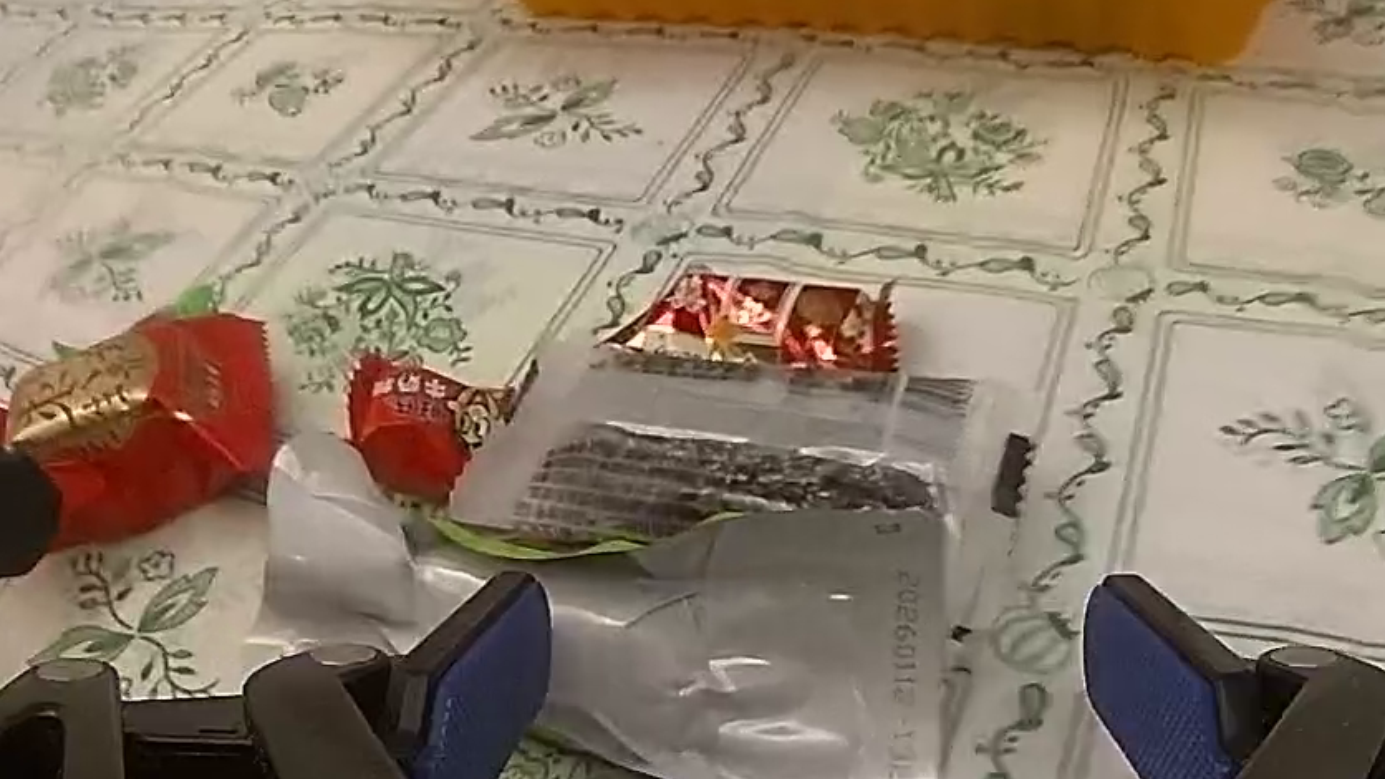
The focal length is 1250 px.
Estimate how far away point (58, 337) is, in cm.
26.6
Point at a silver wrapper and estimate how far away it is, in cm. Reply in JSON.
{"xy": [787, 698], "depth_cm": 16.8}
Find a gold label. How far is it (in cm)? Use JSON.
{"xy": [90, 396], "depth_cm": 20.0}
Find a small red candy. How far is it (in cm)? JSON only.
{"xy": [423, 425], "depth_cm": 20.7}
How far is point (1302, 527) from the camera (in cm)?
18.9
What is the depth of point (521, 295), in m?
0.260
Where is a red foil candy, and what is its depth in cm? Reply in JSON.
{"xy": [771, 317], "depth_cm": 22.1}
